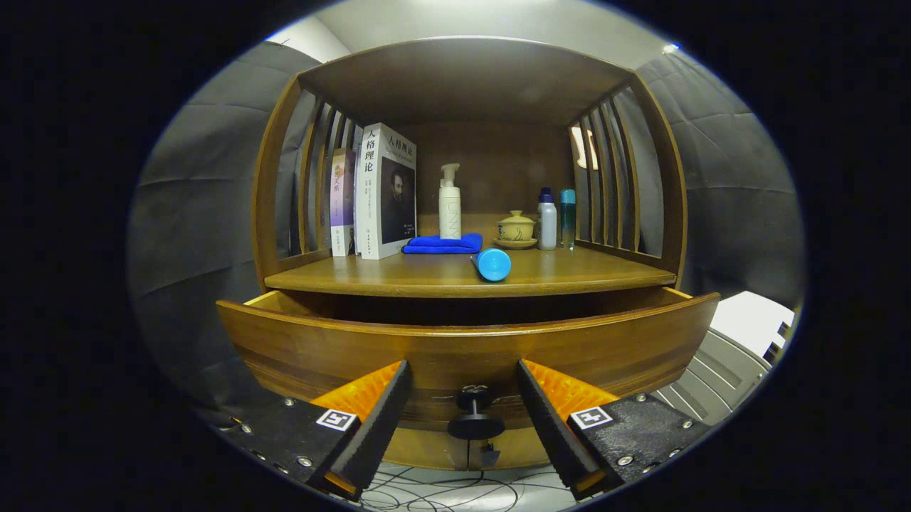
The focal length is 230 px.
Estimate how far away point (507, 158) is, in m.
0.519
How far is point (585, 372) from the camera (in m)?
0.139
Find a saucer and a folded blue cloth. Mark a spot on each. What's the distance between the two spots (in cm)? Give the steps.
Saucer: pixel (517, 244), depth ≈ 43.8 cm
Folded blue cloth: pixel (443, 245), depth ≈ 41.3 cm
Offset in the image plane ≈ 14.0 cm
Depth offset = 43.8 - 41.3 = 2.5 cm
Total distance = √(offset in the image plane² + depth offset²) = √(14.0² + 2.5²) = 14.2 cm
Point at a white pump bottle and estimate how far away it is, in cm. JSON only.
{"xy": [449, 203], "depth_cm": 44.2}
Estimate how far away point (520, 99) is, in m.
0.361
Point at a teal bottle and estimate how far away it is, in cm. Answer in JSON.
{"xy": [567, 213], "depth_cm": 45.2}
